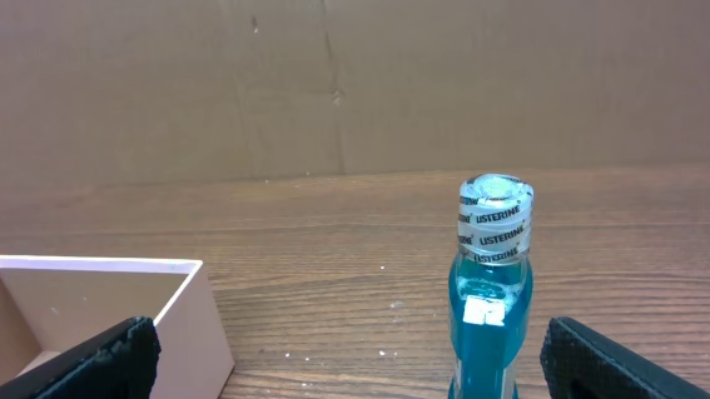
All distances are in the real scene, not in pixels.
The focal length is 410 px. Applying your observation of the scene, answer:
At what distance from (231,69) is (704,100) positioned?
634 mm

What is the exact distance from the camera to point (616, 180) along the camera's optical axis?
538 millimetres

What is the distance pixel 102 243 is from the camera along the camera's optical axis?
1.693 feet

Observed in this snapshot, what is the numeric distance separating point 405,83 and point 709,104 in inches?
15.43

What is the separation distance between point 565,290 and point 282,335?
9.91 inches

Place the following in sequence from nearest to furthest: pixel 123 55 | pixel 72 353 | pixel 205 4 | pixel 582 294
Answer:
pixel 72 353
pixel 582 294
pixel 205 4
pixel 123 55

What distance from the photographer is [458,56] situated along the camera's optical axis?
53.6 cm

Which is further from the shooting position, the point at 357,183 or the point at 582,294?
the point at 357,183

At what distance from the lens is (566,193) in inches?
20.47

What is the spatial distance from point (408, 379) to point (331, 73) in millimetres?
412

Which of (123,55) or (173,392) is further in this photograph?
(123,55)

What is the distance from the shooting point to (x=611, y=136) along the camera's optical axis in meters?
0.563

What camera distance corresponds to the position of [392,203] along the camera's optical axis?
539 millimetres

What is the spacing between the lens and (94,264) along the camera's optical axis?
0.958 ft

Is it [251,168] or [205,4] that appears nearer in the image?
[205,4]

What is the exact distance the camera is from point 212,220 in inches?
21.41

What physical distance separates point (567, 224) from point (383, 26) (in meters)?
0.331

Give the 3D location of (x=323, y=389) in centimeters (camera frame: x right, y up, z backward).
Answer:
(-2.3, -13.9, -29.7)

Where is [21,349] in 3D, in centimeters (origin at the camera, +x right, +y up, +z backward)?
(-27.6, -12.5, -32.9)

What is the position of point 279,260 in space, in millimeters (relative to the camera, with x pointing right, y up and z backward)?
(-83, -67, -446)

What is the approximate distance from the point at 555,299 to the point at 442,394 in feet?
0.466

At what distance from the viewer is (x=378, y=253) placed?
44.3 cm

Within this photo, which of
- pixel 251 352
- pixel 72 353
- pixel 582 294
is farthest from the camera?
pixel 582 294
